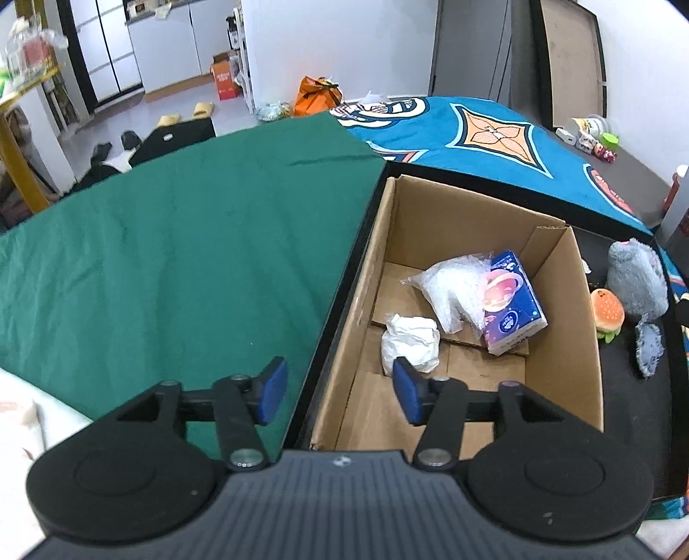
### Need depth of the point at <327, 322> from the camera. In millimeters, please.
236 mm

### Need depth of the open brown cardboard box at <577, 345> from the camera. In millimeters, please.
160 mm

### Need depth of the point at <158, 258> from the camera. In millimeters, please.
326 mm

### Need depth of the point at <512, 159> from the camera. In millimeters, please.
427 mm

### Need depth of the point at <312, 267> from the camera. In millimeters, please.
308 mm

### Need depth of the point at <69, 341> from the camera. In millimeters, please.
261 mm

